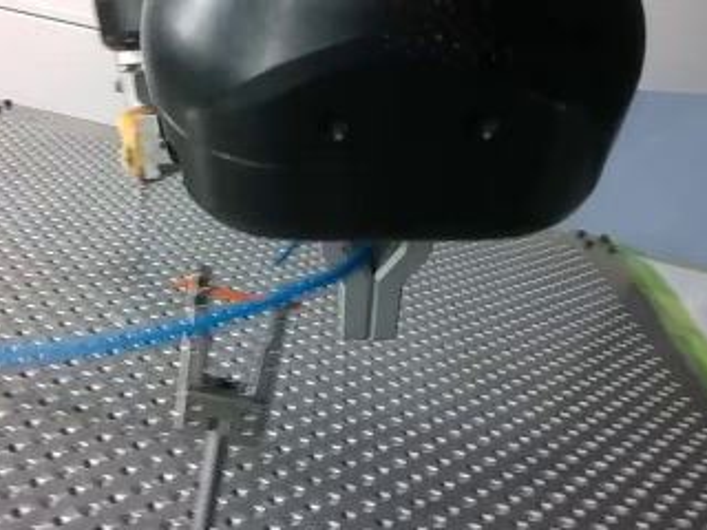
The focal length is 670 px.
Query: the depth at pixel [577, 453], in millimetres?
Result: It's roughly 466mm from the lens.
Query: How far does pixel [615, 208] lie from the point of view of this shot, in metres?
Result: The depth is 0.954m.
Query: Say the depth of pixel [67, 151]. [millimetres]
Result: Approximately 732mm.
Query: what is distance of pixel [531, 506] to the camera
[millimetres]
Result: The depth is 406mm.
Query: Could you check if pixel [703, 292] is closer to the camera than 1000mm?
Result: Yes
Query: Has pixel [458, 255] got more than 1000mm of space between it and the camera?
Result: No
